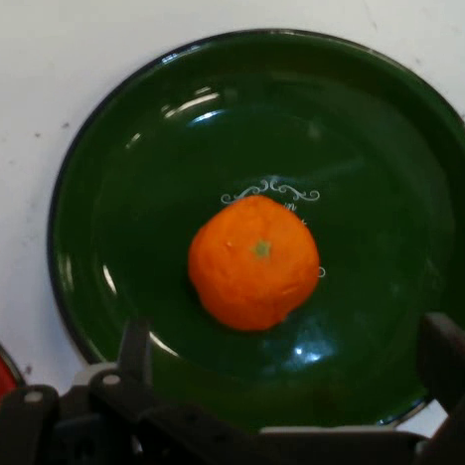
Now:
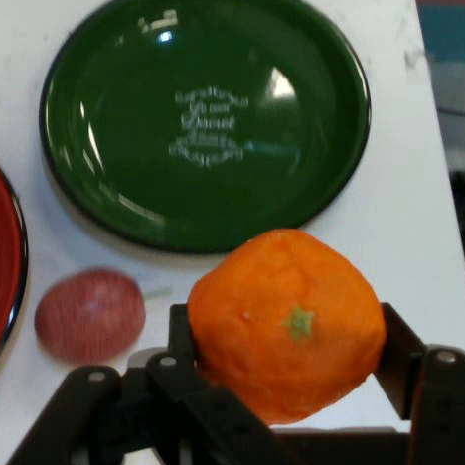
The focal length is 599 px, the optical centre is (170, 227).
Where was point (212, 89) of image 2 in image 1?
[268, 183]
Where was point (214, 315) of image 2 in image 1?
moved
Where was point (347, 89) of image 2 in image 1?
[458, 170]
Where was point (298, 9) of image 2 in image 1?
[370, 64]
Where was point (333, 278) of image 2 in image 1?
moved
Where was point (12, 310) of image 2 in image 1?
out of view
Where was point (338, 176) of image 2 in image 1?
out of view
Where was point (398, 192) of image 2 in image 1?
out of view
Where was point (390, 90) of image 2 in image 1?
out of view
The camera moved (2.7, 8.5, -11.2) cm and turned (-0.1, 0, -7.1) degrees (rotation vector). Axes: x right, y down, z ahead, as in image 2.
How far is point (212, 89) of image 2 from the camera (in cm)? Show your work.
Match in image 1: (268, 183)
Lens distortion: small
With the camera's turn undone = (268, 183) rotated by (0.1, 0, 7.1) degrees = (273, 194)
Parallax in y = 194 - 89 = 105 px
Pixels from centre = 194 - 227 = -33 px
Depth = (focal length × move down - pixels from centre × move ahead) / parallax = (599 × 8.5 - (-33) × (-11.2)) / 105 = (5091.5 - 369.6) / 105 = 4721.9 / 105 = 45.0 cm
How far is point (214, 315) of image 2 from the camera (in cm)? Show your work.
Match in image 1: it moved, so can't triangulate
Depth ≈ 16.2 cm
